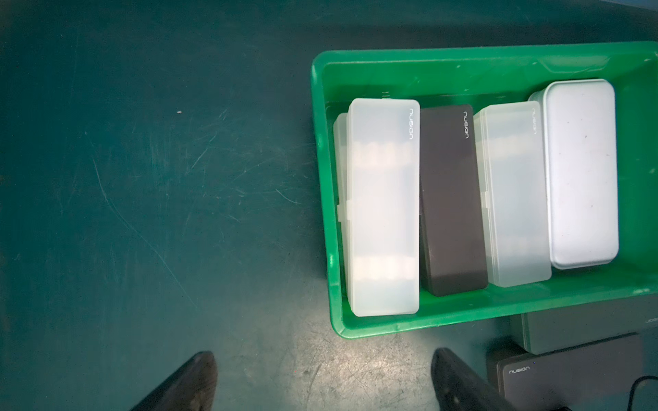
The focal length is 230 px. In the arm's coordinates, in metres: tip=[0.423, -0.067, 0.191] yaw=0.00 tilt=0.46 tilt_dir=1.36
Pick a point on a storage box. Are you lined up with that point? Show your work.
Storage box: at (462, 58)
Spot straight below the gripper: (310, 255)
Error right in the picture: about 0.143 m
Error up in the picture: about 0.185 m
Picture right, in the arm's axes = (cos(yaw), sin(yaw)) = (cos(0.00), sin(0.00)) = (1.000, 0.000)
Picture up, in the arm's axes = (-sin(yaw), cos(yaw)) = (0.000, 1.000)
Move = error right * picture right + error up * picture up = 0.143 * (1.000, 0.000) + 0.185 * (0.000, 1.000) = (0.143, 0.185) m
Goal = tip + move = (0.423, -0.067) + (0.143, 0.185) = (0.566, 0.118) m
Length of the move = sqrt(0.143^2 + 0.185^2) = 0.234 m
Lined up (within 0.02 m)? 0.234 >= 0.02, so no
